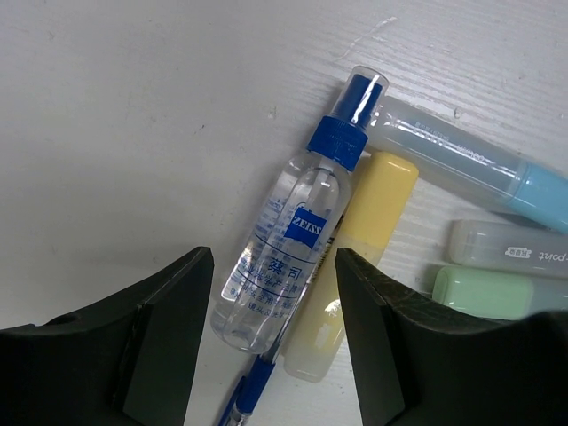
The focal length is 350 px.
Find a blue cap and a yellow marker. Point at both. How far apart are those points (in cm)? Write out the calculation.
Blue cap: at (340, 138), depth: about 14.3 cm
Yellow marker: at (387, 181), depth: about 15.4 cm
Gap in the image plane: about 2.8 cm
Depth gap = 15.4 - 14.3 = 1.1 cm
Distance = sqrt(gap in the image plane^2 + depth gap^2) = sqrt(2.8^2 + 1.1^2) = 3.0 cm
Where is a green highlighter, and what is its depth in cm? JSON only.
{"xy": [482, 293], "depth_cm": 16.5}
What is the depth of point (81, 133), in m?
0.16
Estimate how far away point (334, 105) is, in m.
0.15
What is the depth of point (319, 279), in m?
0.17
